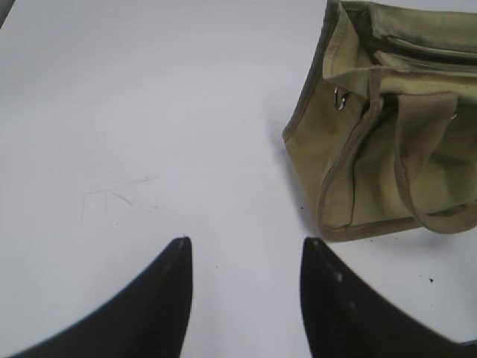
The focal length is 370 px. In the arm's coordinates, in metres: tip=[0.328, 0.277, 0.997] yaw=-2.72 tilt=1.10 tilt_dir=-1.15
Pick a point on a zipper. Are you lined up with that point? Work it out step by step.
Zipper: pixel (421, 51)
Spot straight below the gripper: below the image
Error right in the image: about 0.146 m
Error up in the image: about 0.224 m
Image right, in the arm's axes = (cos(yaw), sin(yaw)) = (cos(-2.72), sin(-2.72)) = (-0.912, -0.409)
Image up, in the arm's axes = (-sin(yaw), cos(yaw)) = (0.409, -0.912)
Move = error right * image right + error up * image up = 0.146 * (-0.912, -0.409) + 0.224 * (0.409, -0.912) = (-0.042, -0.264) m
Target = tip + move = (0.328, 0.277) + (-0.042, -0.264) = (0.286, 0.013) m
Distance to move = sqrt((-0.042)^2 + (-0.264)^2) = 0.267 m
Lined up (within 0.02 m)? 0.267 >= 0.02, so no
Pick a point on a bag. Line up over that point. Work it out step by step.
Bag: pixel (373, 156)
Spot straight below the gripper: below the image
Error right in the image: about 0.122 m
Error up in the image: about 0.185 m
Image right, in the arm's axes = (cos(yaw), sin(yaw)) = (cos(-2.72), sin(-2.72)) = (-0.912, -0.409)
Image up, in the arm's axes = (-sin(yaw), cos(yaw)) = (0.409, -0.912)
Move = error right * image right + error up * image up = 0.122 * (-0.912, -0.409) + 0.185 * (0.409, -0.912) = (-0.036, -0.219) m
Target = tip + move = (0.328, 0.277) + (-0.036, -0.219) = (0.292, 0.058) m
Distance to move = sqrt((-0.036)^2 + (-0.219)^2) = 0.222 m
Lined up before moving (within 0.02 m)? 0.222 >= 0.02, so no
